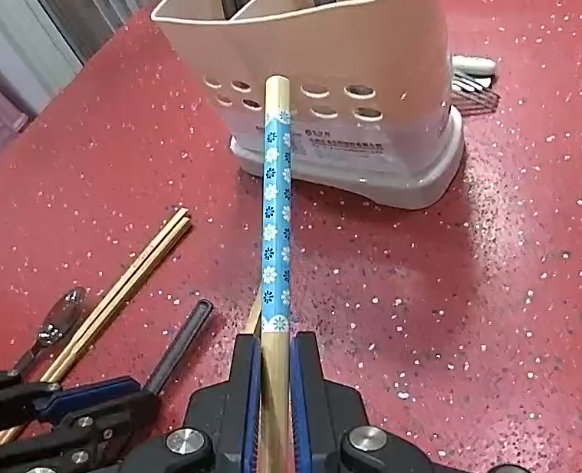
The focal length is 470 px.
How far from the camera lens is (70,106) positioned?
0.539 meters

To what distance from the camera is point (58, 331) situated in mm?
291

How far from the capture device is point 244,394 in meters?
0.093

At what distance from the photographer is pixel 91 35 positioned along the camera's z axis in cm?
106.7

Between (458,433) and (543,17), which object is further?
(543,17)

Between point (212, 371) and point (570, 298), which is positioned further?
point (212, 371)

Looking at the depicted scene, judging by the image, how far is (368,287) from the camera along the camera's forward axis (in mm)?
246

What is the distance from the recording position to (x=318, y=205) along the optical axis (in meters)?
0.294

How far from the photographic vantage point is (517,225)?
236 millimetres

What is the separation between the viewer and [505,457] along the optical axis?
0.560 ft

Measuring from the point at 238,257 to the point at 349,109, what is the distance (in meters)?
0.117

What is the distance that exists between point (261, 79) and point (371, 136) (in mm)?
65

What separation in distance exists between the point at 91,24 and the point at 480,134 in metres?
1.094

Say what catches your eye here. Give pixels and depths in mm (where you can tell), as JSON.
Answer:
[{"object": "blue flowered band", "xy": [274, 199]}, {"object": "beige utensil holder", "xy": [323, 44], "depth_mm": 196}]

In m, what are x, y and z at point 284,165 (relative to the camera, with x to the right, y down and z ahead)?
(-0.002, -0.021, 0.138)

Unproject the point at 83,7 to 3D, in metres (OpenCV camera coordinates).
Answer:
(-0.513, -0.572, 0.993)

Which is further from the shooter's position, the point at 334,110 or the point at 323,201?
the point at 323,201

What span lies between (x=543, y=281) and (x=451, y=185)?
0.083 meters
